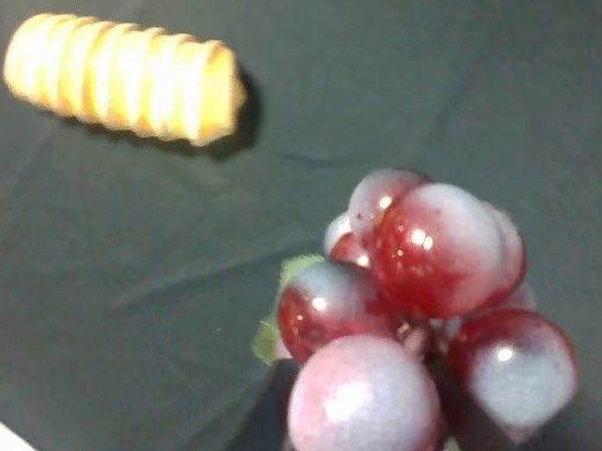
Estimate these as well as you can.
Operator: Find the depth of the surface at (265, 273). Give it in mm.
Robot: 448
Operator: What distance separates the surface at (2, 126) from the camera? Give it in mm.
Robot: 460
Operator: Please tell me the depth of the surface at (206, 321) as seen from the camera. Give it in mm.
Robot: 453
